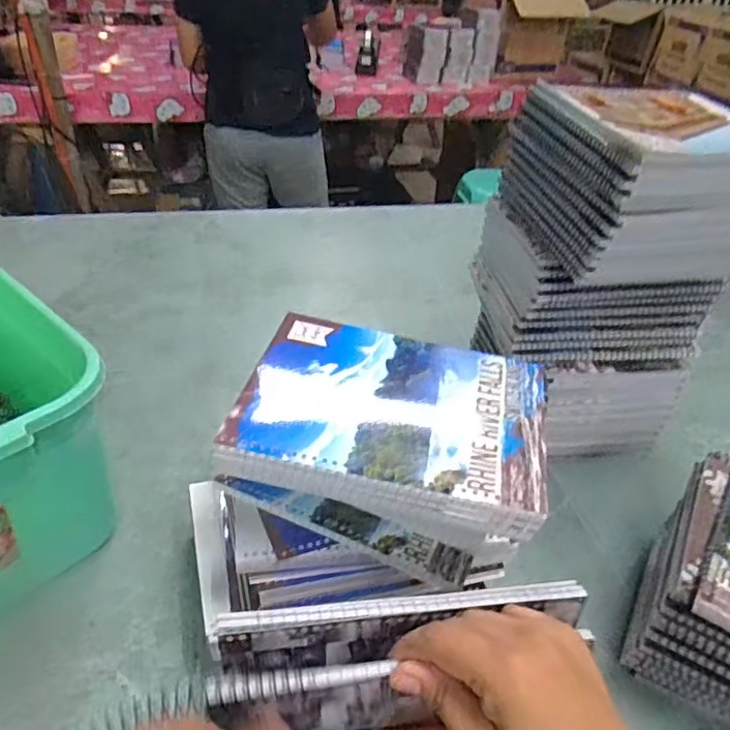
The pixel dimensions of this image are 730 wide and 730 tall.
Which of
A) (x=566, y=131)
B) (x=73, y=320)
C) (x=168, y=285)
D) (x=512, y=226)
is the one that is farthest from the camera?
(x=168, y=285)

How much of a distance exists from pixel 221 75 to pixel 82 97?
0.546 metres

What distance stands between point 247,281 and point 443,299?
0.318 metres

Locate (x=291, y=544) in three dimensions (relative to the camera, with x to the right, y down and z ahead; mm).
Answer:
(-52, 126, 411)

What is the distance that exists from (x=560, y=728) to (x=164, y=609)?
35.6cm

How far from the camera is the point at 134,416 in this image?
66.5 cm

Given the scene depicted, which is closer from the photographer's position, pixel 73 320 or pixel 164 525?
pixel 164 525

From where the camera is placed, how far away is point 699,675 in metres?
0.434

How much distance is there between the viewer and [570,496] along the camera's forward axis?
0.619 metres

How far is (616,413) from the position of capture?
2.075 feet

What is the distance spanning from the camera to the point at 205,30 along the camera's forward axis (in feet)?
5.828

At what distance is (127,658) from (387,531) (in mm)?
233

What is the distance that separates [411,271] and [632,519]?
56.4 centimetres

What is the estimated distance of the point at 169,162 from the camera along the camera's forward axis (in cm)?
267.7

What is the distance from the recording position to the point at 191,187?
2407mm

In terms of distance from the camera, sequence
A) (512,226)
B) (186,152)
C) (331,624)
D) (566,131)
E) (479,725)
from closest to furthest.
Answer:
(479,725) < (331,624) < (566,131) < (512,226) < (186,152)

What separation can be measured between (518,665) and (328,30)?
219.6cm

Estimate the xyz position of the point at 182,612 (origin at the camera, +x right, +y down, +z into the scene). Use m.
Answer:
(-0.153, 0.208, 0.490)

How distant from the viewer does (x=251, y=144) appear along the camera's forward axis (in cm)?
201.2

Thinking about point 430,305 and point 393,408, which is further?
point 430,305

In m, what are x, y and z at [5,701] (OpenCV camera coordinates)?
(-0.262, 0.246, 0.421)

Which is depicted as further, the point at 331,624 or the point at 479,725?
the point at 331,624

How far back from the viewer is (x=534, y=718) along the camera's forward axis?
0.801 feet
